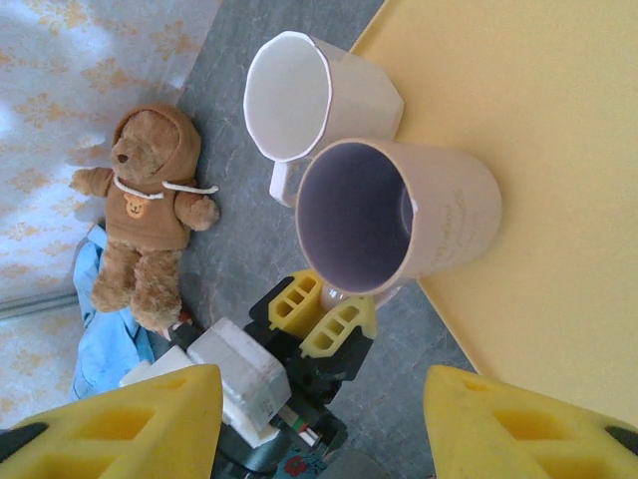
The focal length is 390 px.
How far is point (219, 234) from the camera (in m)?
0.54
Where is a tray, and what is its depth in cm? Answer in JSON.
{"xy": [525, 85], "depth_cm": 26.2}
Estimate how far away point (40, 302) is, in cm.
87.9
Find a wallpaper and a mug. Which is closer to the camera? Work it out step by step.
Wallpaper: pixel (83, 60), depth ≈ 46.2 cm
Mug: pixel (313, 95), depth ≈ 29.6 cm
Depths: 29.6 < 46.2
Answer: mug
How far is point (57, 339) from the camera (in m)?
0.88
